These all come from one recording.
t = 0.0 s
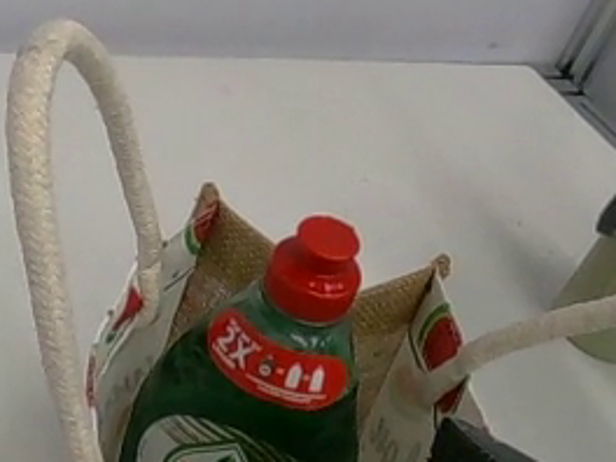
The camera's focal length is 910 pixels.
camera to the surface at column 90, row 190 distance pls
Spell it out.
Fifty-nine centimetres
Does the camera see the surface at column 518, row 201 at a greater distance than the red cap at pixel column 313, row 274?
Yes
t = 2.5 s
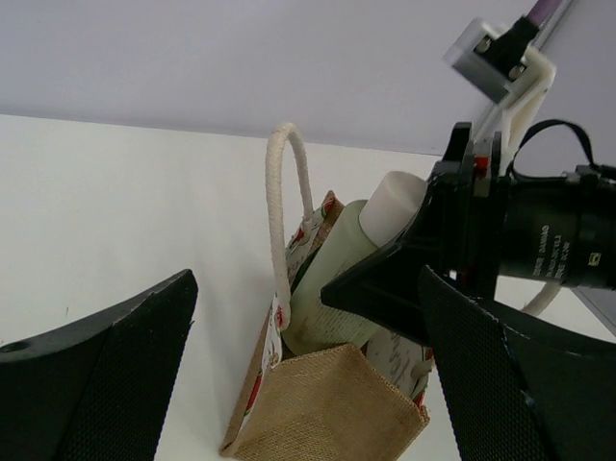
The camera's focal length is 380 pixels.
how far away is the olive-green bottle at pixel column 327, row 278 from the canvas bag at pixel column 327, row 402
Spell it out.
Ten centimetres
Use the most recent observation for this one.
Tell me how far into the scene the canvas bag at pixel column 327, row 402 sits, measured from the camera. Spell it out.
Twenty-eight centimetres
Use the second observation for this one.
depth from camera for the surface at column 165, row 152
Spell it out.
Sixty-one centimetres
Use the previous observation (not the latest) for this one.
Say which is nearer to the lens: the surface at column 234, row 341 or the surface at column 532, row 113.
The surface at column 234, row 341
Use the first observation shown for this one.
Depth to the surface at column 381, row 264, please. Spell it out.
Sixty-two centimetres
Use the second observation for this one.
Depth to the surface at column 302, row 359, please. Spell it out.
Twenty-four centimetres
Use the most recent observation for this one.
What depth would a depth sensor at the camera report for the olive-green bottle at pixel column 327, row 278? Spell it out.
Twenty-six centimetres
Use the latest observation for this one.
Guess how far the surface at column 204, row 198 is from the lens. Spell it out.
Fifty-five centimetres
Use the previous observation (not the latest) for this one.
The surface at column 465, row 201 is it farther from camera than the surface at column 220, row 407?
Yes
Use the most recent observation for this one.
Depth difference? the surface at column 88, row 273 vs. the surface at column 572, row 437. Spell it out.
Thirty-four centimetres
